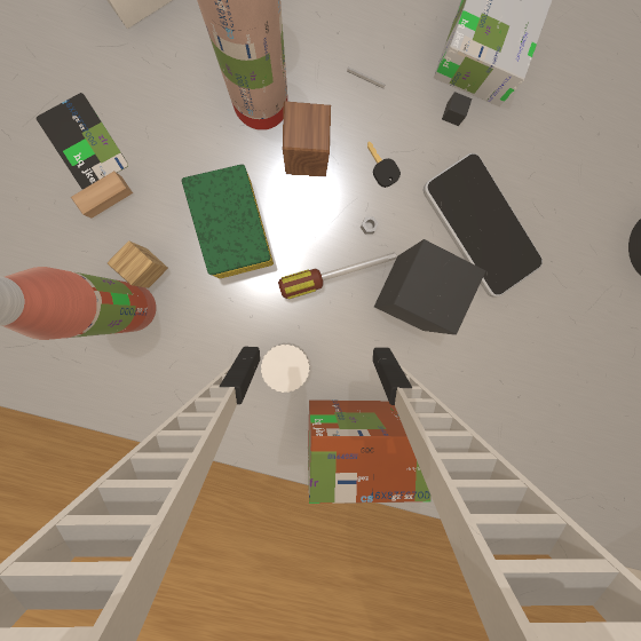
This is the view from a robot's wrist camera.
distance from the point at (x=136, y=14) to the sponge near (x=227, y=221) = 23.7 cm
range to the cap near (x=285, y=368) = 26.0 cm
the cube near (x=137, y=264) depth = 23.6 cm
